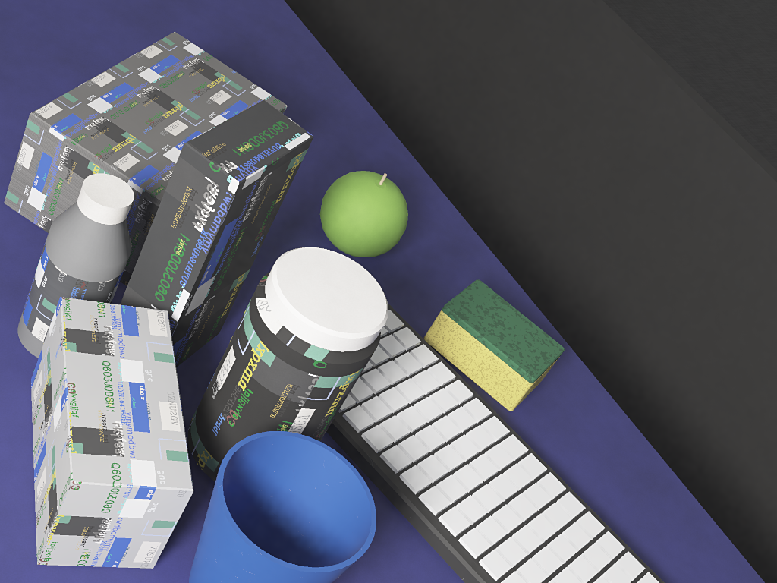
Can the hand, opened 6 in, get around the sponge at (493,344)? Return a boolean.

True

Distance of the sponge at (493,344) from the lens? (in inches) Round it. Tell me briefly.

It's about 35 in away.

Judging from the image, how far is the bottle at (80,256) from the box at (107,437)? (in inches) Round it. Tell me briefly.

Best guess: 5 in.

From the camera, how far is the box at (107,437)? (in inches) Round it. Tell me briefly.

About 25 in from the camera.

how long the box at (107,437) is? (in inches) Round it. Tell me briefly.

It's about 6 in long.

